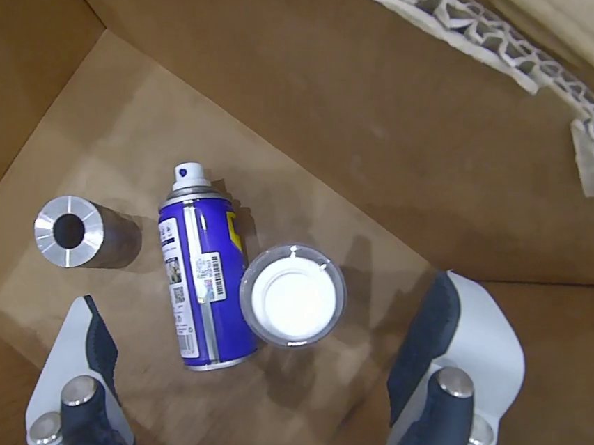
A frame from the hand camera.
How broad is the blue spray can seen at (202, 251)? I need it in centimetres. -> 4.1 centimetres.
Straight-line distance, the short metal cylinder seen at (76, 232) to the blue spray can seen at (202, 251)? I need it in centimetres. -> 7.3 centimetres.
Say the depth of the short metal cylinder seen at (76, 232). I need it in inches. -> 7.2 inches.
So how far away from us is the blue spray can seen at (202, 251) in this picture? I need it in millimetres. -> 172 millimetres.
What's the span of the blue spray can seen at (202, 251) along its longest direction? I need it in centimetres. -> 11.0 centimetres.
